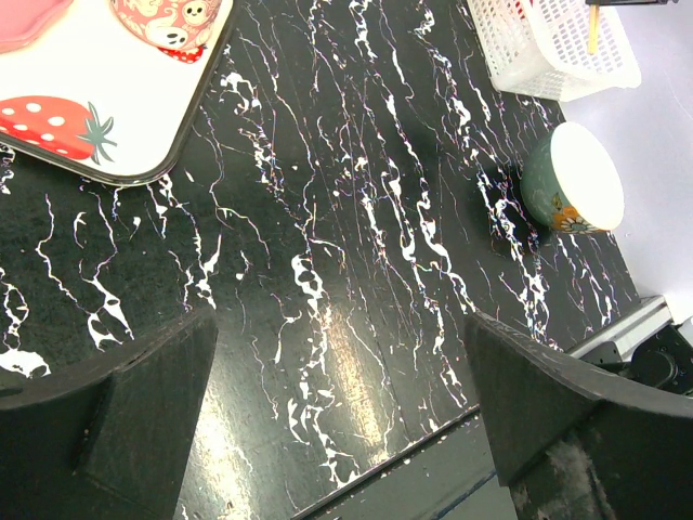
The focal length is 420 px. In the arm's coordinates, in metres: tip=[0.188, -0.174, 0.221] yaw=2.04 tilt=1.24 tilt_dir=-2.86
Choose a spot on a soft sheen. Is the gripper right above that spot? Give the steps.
Soft sheen: pixel (347, 358)
Going straight down, the gripper lands at: (207, 364)
Offset right in the image: about 0.124 m
Offset up in the image: about 0.013 m
Image right, in the arm's axes = (cos(yaw), sin(yaw)) = (cos(2.04), sin(2.04)) = (-0.452, 0.892)
Image up, in the arm's axes = (-sin(yaw), cos(yaw)) = (-0.892, -0.452)
Move = offset right * image right + offset up * image up = 0.124 * (-0.452, 0.892) + 0.013 * (-0.892, -0.452) = (-0.068, 0.105) m
New position = tip + move = (0.188, -0.174) + (-0.068, 0.105) = (0.120, -0.069) m
Distance to move = sqrt((-0.068)^2 + 0.105^2) = 0.125 m
Lined up (within 0.02 m)? 0.125 >= 0.02, so no
